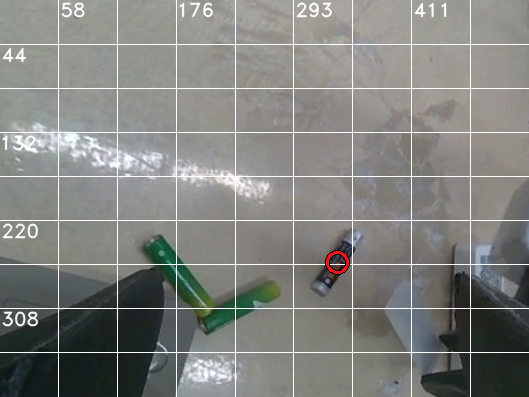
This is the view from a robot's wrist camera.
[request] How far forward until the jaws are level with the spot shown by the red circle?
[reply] 84 millimetres
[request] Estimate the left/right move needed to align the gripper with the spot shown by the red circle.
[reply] Right: 10 millimetres
